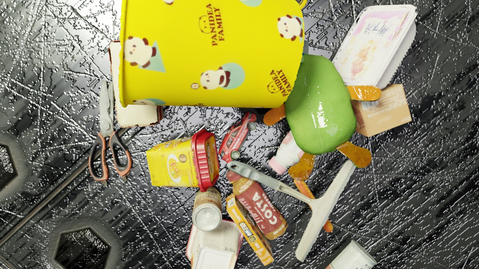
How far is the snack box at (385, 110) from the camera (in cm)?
70.6
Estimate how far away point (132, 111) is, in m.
0.639
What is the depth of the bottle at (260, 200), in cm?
74.5
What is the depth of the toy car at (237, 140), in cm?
72.1
